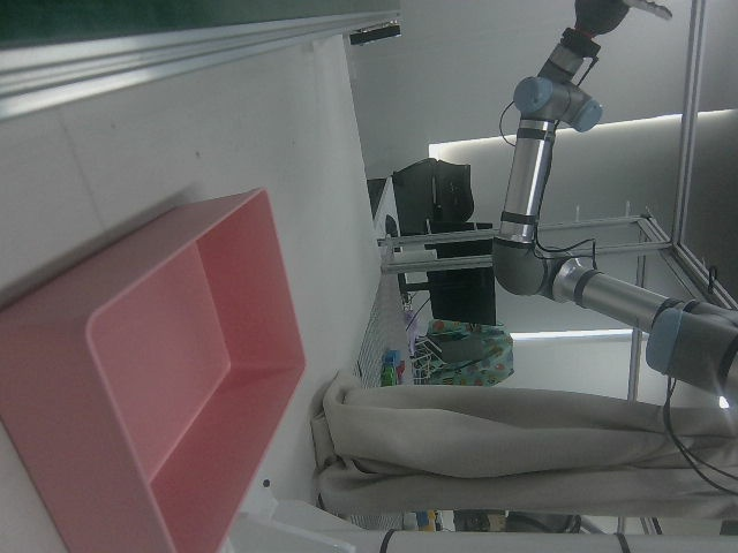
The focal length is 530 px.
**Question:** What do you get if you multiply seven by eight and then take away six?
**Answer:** 50

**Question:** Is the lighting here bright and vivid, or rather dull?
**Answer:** Rather dull and hazy

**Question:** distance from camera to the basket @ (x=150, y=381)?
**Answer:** 0.525 metres

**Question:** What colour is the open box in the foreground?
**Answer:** Pink

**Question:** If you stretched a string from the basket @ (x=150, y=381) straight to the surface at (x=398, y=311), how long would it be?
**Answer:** 1.604 metres

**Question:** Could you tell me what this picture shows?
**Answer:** It is a sideways view of an open, empty container on a pale surface, with a jointed robot arm, metal framing and a draped curtain beyond it.

